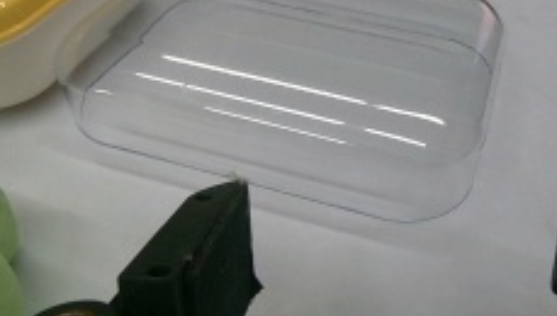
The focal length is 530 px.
The distance from the camera to the surface at (392, 285) is 131 millimetres.
Checking the surface at (383, 183) against the surface at (541, 49), the farther from the camera turns out to be the surface at (541, 49).
The distance between the camera and the surface at (546, 219) comes out to 141 millimetres.
The surface at (278, 122) lies at roughly 175 millimetres from the camera.
In camera coordinates, the surface at (81, 193) has a depth of 160 millimetres.
The surface at (125, 183) is at a depth of 162 millimetres.
A straight line from the surface at (81, 193) to the surface at (278, 122) would be 62 millimetres long.
